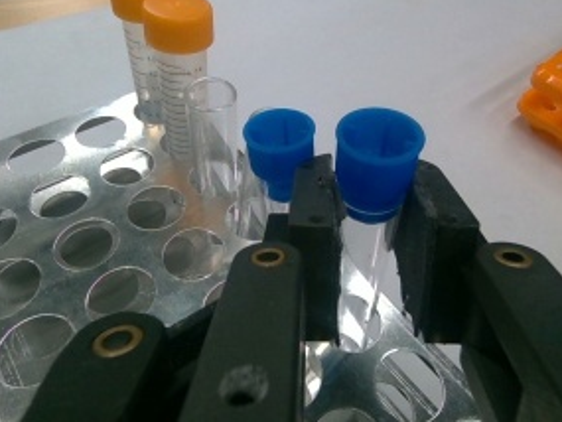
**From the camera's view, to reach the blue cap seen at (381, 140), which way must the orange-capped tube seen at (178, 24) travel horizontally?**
right

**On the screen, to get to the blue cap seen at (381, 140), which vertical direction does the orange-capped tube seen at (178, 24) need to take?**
down

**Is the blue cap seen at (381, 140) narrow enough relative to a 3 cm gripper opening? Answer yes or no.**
yes

